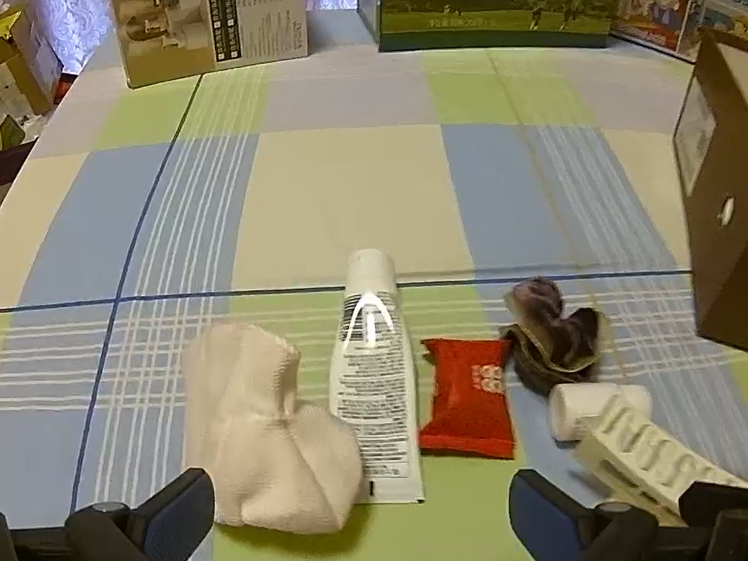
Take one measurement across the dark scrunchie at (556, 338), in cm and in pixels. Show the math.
Physical size ≈ 6.0 cm
Opposite edges: (547, 397), (554, 282)
Apparent size = √((554 - 547)² + (397 - 282)²) = 115 px
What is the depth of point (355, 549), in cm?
23.9
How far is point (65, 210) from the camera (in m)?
0.382
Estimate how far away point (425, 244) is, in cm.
35.7
